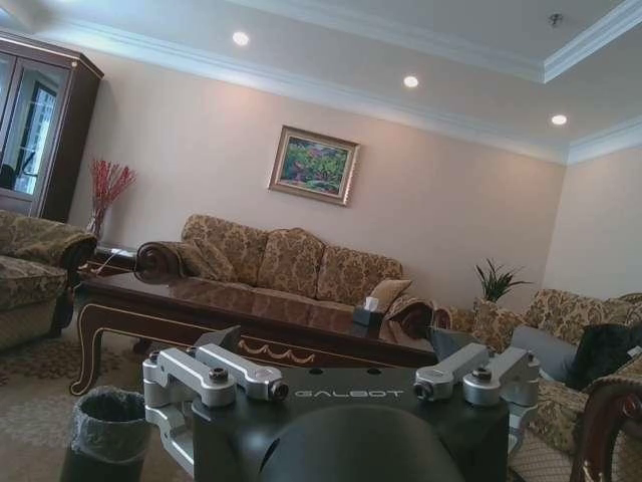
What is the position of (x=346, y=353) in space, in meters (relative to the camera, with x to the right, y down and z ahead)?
(0.139, 0.507, 1.814)

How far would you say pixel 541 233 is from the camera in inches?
161.92

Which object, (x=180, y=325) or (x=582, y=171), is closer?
(x=180, y=325)

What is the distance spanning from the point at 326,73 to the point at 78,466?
3599mm

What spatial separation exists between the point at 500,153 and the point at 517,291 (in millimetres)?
1457

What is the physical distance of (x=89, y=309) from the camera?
174.0 centimetres

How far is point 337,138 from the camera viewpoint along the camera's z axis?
395.8cm

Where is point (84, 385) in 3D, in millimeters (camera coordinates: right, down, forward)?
(-1031, 627, 1734)

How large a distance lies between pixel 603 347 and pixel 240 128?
337.2cm

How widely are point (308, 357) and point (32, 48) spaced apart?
3.579 metres

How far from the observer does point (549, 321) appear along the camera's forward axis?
2638 mm

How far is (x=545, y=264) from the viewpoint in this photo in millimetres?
4107

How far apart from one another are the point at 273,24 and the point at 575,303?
9.914 feet

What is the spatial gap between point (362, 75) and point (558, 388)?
298.1 centimetres

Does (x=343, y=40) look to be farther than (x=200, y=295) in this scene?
Yes

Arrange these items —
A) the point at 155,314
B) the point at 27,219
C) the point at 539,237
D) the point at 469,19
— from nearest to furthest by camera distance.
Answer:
the point at 155,314 < the point at 27,219 < the point at 469,19 < the point at 539,237

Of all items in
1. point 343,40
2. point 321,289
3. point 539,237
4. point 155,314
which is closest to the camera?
point 155,314

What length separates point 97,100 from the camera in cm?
378.8

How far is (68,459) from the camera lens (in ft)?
3.522

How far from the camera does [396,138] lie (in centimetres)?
400.7

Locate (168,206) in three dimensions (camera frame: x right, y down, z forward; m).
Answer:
(-1.448, -0.368, 3.829)

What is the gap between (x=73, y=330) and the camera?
2559 millimetres
